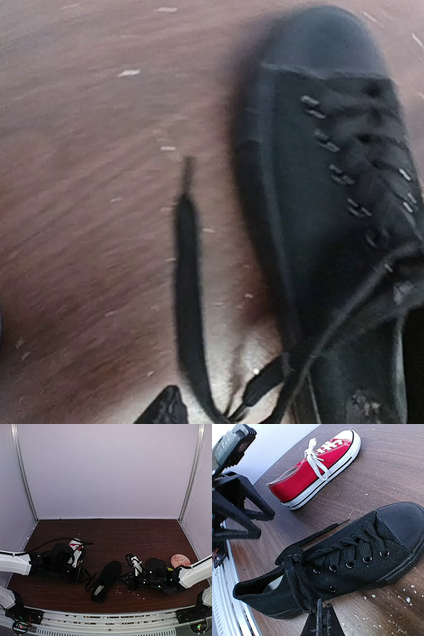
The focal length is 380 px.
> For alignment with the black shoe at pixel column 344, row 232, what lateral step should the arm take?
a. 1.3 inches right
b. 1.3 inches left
a
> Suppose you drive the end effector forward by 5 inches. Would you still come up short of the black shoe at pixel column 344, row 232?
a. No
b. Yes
a
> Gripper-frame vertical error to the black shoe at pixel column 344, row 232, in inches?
0.6 inches up
